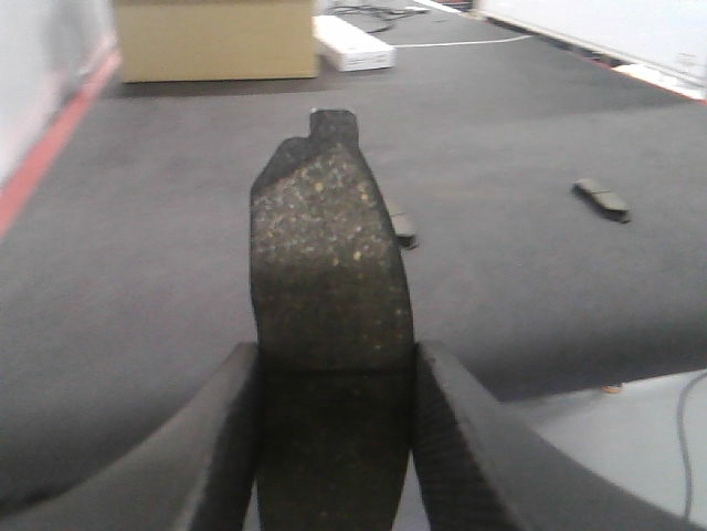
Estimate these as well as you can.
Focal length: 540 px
Who is nearer to the camera, the spot at pixel (55, 153) or the spot at pixel (66, 444)?
(A) the spot at pixel (55, 153)
(B) the spot at pixel (66, 444)
=> B
distance the spot at pixel (55, 153) and the spot at pixel (175, 496)
(A) 97.3 centimeters
(B) 47.9 centimeters
(C) 23.6 centimeters
(D) 197.6 centimeters
=> A
From the spot at pixel (264, 41), how far is the spot at pixel (686, 240)?
(A) 67.5 centimeters
(B) 97.5 centimeters
=> B
